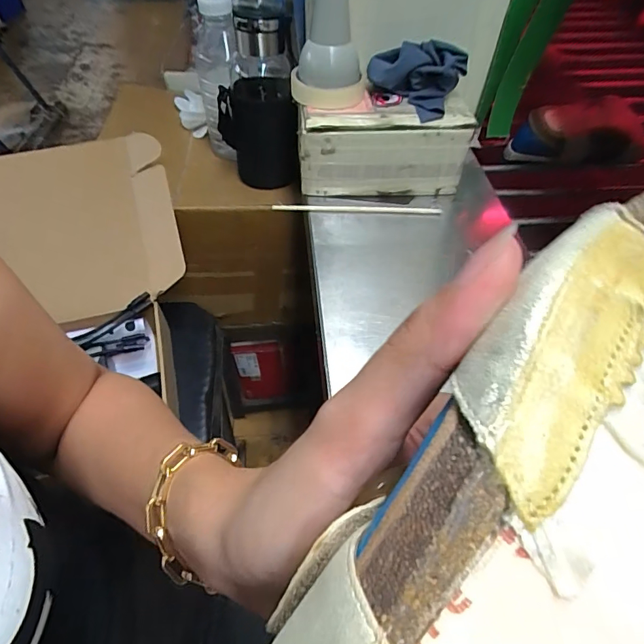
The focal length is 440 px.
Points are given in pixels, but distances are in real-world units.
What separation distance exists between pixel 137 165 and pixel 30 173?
150mm

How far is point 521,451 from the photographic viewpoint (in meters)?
0.076

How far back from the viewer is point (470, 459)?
80 mm

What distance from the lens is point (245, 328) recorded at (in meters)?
0.897

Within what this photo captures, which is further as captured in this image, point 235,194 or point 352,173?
point 235,194

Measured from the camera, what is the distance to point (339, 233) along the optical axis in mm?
574

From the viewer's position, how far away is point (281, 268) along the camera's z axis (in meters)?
0.757

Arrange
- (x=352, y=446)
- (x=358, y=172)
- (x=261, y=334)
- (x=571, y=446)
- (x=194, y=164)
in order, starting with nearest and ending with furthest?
(x=571, y=446) < (x=352, y=446) < (x=358, y=172) < (x=194, y=164) < (x=261, y=334)

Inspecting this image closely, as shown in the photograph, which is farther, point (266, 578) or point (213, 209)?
point (213, 209)

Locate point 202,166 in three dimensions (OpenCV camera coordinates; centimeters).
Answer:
(-20.1, -26.1, 73.6)

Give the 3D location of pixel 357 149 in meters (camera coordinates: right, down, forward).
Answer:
(0.040, -0.191, 0.486)

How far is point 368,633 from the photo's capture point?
82mm

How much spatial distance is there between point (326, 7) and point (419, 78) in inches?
10.81

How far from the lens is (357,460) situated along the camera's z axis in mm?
109

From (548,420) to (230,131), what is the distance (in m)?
0.679

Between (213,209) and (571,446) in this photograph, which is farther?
(213,209)

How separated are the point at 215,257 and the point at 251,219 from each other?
110mm

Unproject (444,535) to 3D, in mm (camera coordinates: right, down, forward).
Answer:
(22, 39, 79)

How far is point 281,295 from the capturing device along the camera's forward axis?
81.3cm

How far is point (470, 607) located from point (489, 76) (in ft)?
2.092

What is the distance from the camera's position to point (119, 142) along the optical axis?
2.147 feet

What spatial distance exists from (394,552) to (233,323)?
818 millimetres

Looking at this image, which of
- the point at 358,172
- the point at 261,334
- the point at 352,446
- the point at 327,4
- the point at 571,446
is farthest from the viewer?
the point at 261,334
